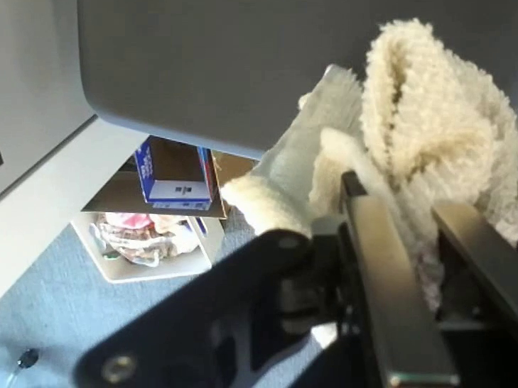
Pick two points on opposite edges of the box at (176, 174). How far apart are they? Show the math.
Actual span: about 18.9 cm
Edges: (138, 174), (214, 174)
Span in pixels = 214 - 138 = 76 px
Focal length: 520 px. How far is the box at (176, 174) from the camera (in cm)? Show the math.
Distance from the camera = focal length * actual span / span in pixels = 520 * 18.9 / 76 = 129.3 cm
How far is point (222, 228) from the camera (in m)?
1.692
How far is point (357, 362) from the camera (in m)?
0.085
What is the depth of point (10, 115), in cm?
57.2
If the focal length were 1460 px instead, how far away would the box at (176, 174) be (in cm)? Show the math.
Distance from the camera = focal length * actual span / span in pixels = 1460 * 18.9 / 76 = 363.1 cm
